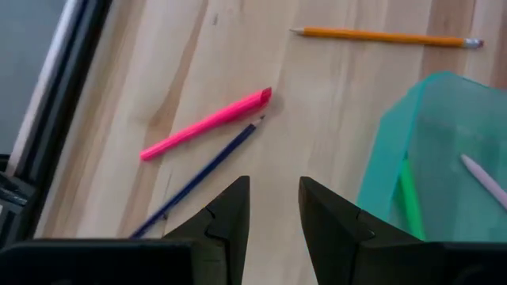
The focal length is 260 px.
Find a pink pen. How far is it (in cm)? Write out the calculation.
Pixel: (256, 101)
Edges: (140, 156), (271, 93)
Size in pixels = √((271 - 140)² + (156 - 93)²) = 145 px
Actual size ≈ 13.5 cm
Distance = focal length · actual size / size in pixels = 260 · 13.5 / 145 = 24.2 cm
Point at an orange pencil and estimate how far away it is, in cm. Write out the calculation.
Pixel: (453, 42)
Edges: (291, 30), (483, 44)
Size in pixels = √((483 - 291)² + (44 - 30)²) = 193 px
Actual size ≈ 19.5 cm
Distance = focal length · actual size / size in pixels = 260 · 19.5 / 193 = 26.3 cm
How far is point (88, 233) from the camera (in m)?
0.232
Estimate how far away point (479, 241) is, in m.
0.233
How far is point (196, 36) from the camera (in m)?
0.255
